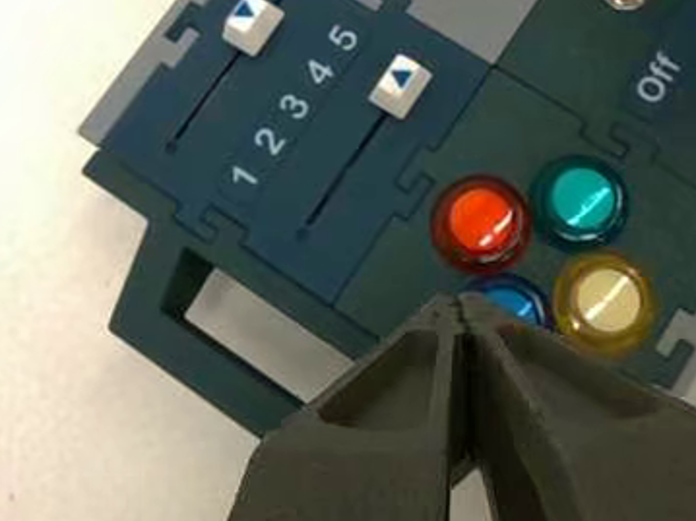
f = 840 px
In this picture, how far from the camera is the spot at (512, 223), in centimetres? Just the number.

27.0

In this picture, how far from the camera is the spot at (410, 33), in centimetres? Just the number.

29.0

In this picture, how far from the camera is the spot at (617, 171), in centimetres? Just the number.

27.6

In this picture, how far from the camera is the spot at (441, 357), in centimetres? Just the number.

10.9

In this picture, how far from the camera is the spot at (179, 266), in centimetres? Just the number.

29.0

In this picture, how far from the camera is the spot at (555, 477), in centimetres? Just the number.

8.2

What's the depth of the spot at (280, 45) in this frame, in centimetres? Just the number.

29.5

